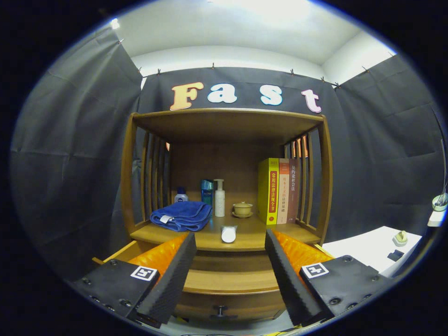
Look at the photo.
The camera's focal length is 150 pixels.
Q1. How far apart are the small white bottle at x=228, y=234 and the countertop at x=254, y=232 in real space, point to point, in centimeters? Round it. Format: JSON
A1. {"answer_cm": 10}

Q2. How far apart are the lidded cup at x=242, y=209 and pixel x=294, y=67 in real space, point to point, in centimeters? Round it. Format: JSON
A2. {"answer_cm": 188}

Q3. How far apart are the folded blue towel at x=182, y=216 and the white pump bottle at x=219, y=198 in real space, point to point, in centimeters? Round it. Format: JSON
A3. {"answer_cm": 23}

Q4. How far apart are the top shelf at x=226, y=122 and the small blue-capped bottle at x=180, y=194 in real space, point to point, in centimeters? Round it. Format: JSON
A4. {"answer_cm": 43}

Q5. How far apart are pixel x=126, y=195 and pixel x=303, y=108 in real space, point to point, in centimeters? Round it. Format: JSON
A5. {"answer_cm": 139}

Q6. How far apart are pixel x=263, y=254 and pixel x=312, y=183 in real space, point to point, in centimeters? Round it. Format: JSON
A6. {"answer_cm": 30}

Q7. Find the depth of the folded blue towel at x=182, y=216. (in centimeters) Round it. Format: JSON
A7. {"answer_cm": 45}

